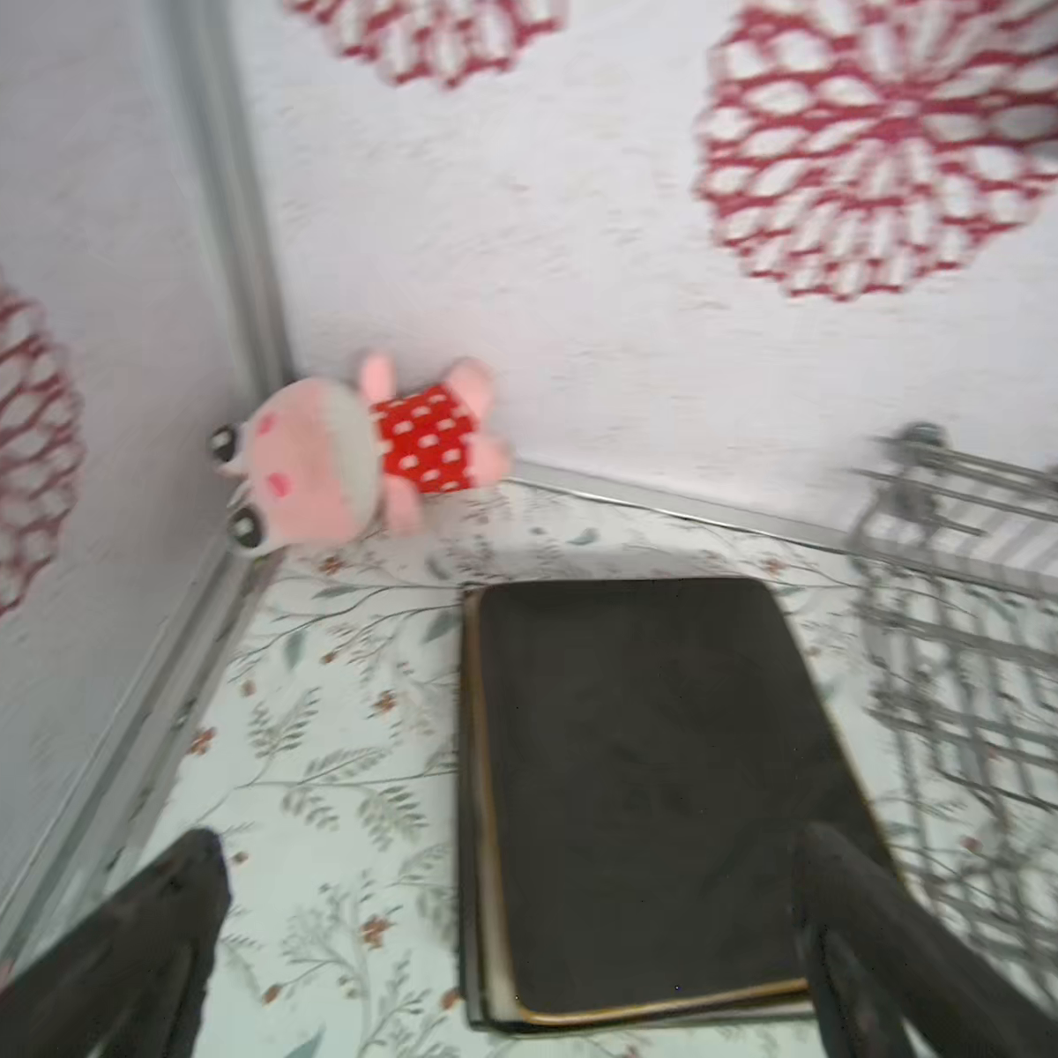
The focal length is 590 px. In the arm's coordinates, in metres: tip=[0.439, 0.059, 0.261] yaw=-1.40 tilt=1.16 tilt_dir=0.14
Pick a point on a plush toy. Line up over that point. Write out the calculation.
Plush toy: at (332, 453)
Spot straight below the gripper: (461, 988)
Error right in the picture ~ -0.100 m
Error up in the picture ~ 0.264 m
Picture right, in the arm's axes = (cos(yaw), sin(yaw)) = (cos(-1.40), sin(-1.40)) = (0.170, -0.985)
Picture up, in the arm's axes = (-sin(yaw), cos(yaw)) = (0.985, 0.170)
Move = error right * picture right + error up * picture up = -0.100 * (0.170, -0.985) + 0.264 * (0.985, 0.170) = (0.243, 0.143) m
Goal = tip + move = (0.439, 0.059) + (0.243, 0.143) = (0.682, 0.202) m
Distance to move = sqrt(0.243**2 + 0.143**2) = 0.282 m
Already lined up (within 0.02 m)? 0.282 >= 0.02, so no
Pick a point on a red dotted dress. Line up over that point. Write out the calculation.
Red dotted dress: at (427, 424)
Spot straight below the gripper: (461, 988)
Error right in the picture ~ -0.043 m
Error up in the picture ~ 0.309 m
Picture right, in the arm's axes = (cos(yaw), sin(yaw)) = (cos(-1.40), sin(-1.40)) = (0.170, -0.985)
Picture up, in the arm's axes = (-sin(yaw), cos(yaw)) = (0.985, 0.170)
Move = error right * picture right + error up * picture up = -0.043 * (0.170, -0.985) + 0.309 * (0.985, 0.170) = (0.297, 0.095) m
Goal = tip + move = (0.439, 0.059) + (0.297, 0.095) = (0.736, 0.154) m
Distance to move = sqrt(0.297**2 + 0.095**2) = 0.312 m
Already lined up (within 0.02 m)? 0.312 >= 0.02, so no
